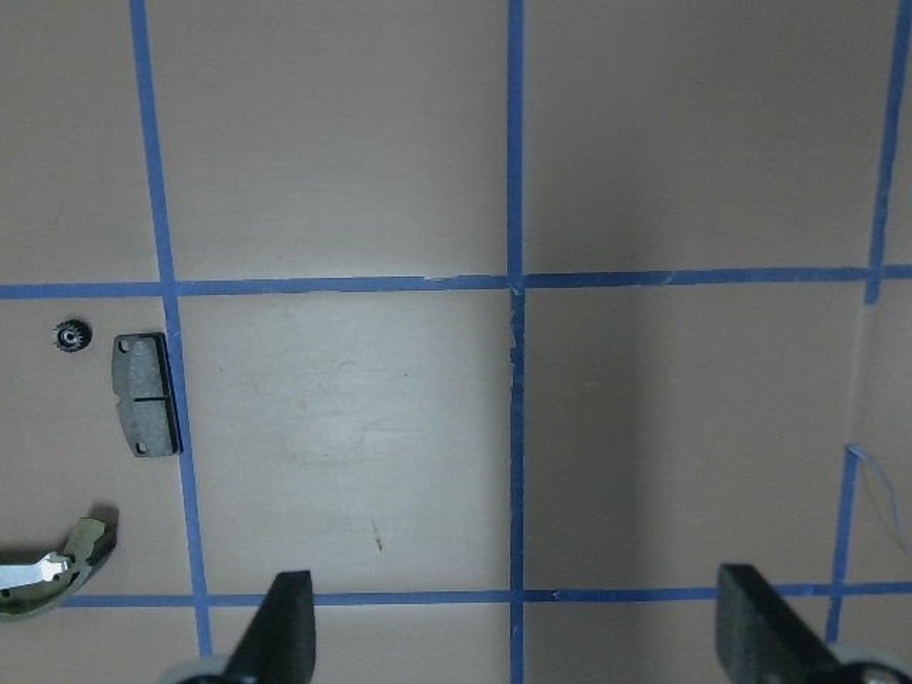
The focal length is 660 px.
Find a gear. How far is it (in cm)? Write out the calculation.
Pixel: (70, 335)
Edge pixels: (55, 337), (92, 334)
Apparent size = sqrt((92 - 55)^2 + (337 - 334)^2) = 37 px
Physical size ≈ 2.4 cm
Distance = focal length * physical size / apparent size = 660 * 2.4 / 37 = 42.8 cm
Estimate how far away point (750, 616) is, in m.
0.128
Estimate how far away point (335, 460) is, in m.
0.483
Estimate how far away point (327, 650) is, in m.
0.515
